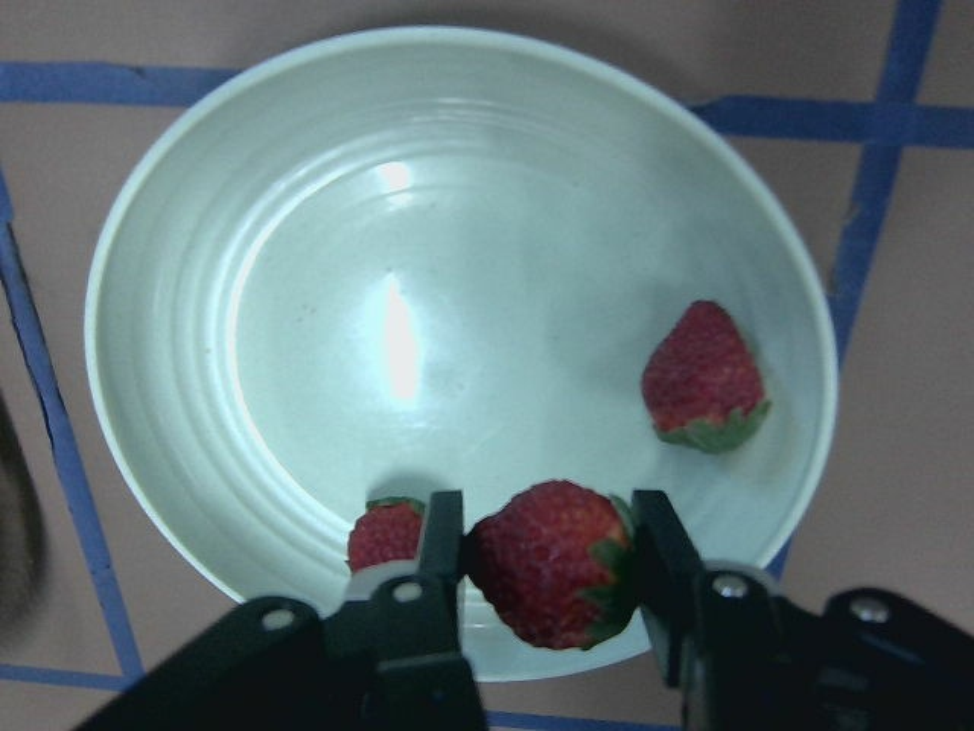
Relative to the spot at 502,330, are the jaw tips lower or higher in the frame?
Lower.

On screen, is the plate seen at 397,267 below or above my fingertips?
Above.

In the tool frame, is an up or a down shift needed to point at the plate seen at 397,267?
Up.

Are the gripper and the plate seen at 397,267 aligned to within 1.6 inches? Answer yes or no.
No.

